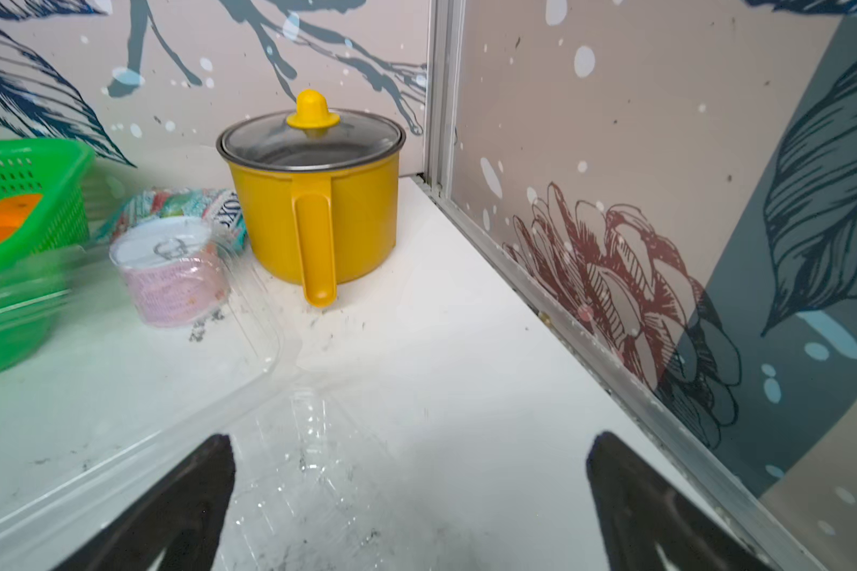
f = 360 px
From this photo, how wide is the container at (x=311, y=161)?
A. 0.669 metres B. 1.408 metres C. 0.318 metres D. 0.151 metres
D
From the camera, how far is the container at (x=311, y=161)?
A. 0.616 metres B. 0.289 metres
B
